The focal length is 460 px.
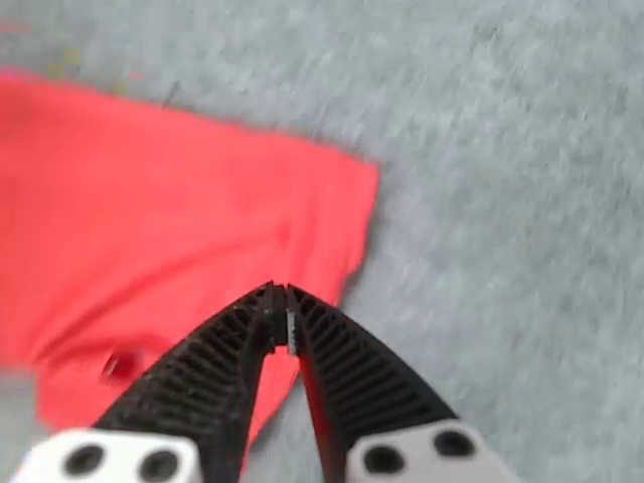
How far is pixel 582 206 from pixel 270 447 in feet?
0.75

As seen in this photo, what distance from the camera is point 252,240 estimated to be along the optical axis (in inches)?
9.67

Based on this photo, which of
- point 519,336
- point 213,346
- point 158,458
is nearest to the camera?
point 158,458

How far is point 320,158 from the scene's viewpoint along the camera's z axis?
241mm

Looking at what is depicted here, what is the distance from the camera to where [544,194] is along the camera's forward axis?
25.8 cm

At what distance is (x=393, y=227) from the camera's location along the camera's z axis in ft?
0.82

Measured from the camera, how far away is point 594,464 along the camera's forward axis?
29.4cm

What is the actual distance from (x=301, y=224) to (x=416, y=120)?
0.269 ft

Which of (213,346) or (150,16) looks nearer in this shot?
(213,346)

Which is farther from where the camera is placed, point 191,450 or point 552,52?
point 552,52

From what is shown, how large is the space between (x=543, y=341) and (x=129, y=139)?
10.17 inches

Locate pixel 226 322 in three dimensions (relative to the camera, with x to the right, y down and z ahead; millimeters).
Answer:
(-22, 22, 114)

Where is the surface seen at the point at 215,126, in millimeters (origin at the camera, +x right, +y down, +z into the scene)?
(-52, -55, 235)

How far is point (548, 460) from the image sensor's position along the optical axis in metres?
0.29

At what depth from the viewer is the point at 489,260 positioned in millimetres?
260

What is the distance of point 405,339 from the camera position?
0.26m

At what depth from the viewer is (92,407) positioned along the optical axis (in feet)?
0.84

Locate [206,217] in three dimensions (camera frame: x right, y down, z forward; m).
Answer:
(-0.058, -0.009, 0.242)

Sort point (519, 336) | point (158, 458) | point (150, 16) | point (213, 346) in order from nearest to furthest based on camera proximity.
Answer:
point (158, 458) → point (213, 346) → point (150, 16) → point (519, 336)

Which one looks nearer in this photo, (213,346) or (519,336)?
(213,346)

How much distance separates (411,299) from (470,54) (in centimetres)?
13.4

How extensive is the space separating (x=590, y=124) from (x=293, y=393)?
225 millimetres
